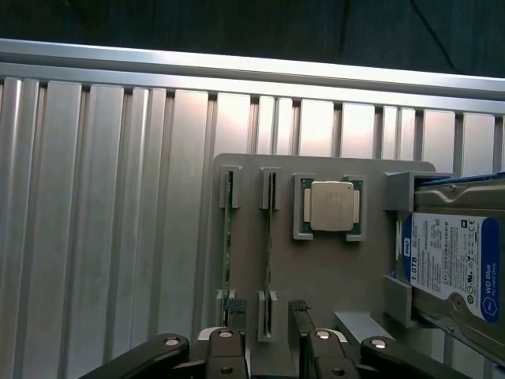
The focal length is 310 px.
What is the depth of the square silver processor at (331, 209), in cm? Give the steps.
Physical size ≈ 4.3 cm
Edges: (331, 231), (332, 182)
Size in pixels = √((332 - 331)² + (231 - 182)²) = 49 px
Distance from the camera = focal length · physical size / size in pixels = 310 · 4.3 / 49 = 27.2 cm
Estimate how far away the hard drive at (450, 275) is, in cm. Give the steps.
Physical size ≈ 10.3 cm
Edges: (450, 179), (450, 332)
Size in pixels = 332 - 179 = 153 px
Distance from the camera = focal length · physical size / size in pixels = 310 · 10.3 / 153 = 20.9 cm
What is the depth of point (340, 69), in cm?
29.8
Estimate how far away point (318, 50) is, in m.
1.164
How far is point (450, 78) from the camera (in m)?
0.302
